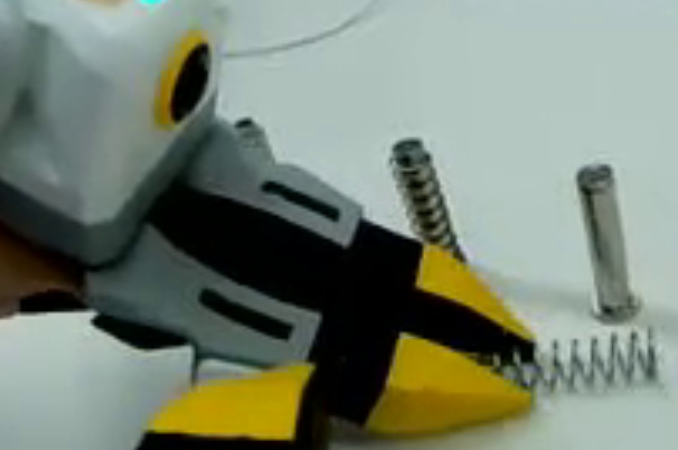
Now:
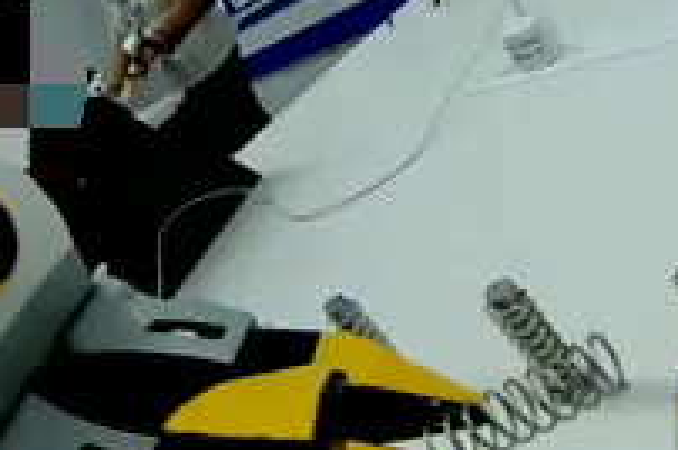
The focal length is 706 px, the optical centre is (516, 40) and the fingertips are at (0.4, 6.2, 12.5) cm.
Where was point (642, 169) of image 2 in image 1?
[566, 90]
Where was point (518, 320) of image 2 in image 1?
[417, 180]
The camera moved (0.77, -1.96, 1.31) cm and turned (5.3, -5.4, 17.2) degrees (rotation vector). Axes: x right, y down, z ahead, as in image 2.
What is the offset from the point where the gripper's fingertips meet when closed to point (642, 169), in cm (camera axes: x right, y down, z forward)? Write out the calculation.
In image 1: (566, 90)
Lens distortion: too large to triangulate
Depth by eye: about 36.5 cm
Right of the camera: about 6.7 cm
Down from the camera: about 6.8 cm
Offset = (right, down, depth) - fingertips = (6.7, 6.8, 36.5) - (0.4, 6.2, 12.5) = (6.3, 0.6, 24.0) cm
Between the fingers? no
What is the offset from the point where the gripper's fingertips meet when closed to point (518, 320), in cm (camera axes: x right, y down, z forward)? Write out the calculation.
In image 1: (417, 180)
Lens distortion: too large to triangulate
Depth by eye: about 23.0 cm
Right of the camera: about 0.1 cm
Down from the camera: about 9.6 cm
Offset = (right, down, depth) - fingertips = (0.1, 9.6, 23.0) - (0.4, 6.2, 12.5) = (-0.3, 3.4, 10.5) cm
Between the fingers? no
